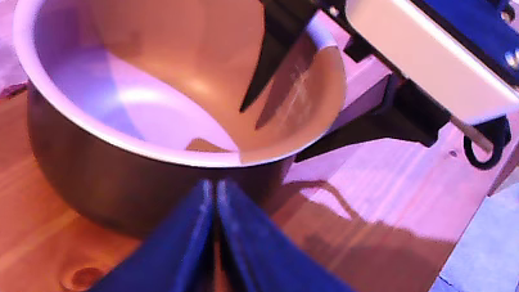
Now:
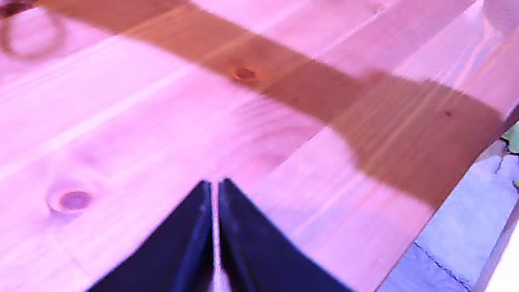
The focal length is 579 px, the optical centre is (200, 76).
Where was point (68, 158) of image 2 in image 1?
[77, 235]
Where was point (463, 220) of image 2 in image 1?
[492, 253]
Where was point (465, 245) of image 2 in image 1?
[498, 278]
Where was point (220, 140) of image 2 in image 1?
hidden
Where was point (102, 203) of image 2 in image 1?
hidden
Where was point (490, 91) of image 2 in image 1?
hidden
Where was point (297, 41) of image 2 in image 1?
hidden
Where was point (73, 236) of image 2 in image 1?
out of view
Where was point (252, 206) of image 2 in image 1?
on the gripper
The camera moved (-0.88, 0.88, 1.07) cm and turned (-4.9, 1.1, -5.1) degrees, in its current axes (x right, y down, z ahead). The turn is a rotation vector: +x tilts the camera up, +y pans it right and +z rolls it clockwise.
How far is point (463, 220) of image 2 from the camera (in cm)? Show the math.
Match in image 1: (492, 253)
Lens distortion: small
Corrected for the turn = (492, 253) rotated by (4.9, -1.1, 5.1) degrees = (457, 223)
Parallax in x = 457 - 463 = -6 px, too small to triangulate
Depth by eye: about 154.2 cm
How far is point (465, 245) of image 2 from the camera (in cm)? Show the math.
Match in image 1: (498, 278)
Lens distortion: small
Corrected for the turn = (498, 278) rotated by (4.9, -1.1, 5.1) degrees = (460, 246)
Parallax in x = 460 - 465 = -5 px, too small to triangulate
Depth by eye: about 148.9 cm
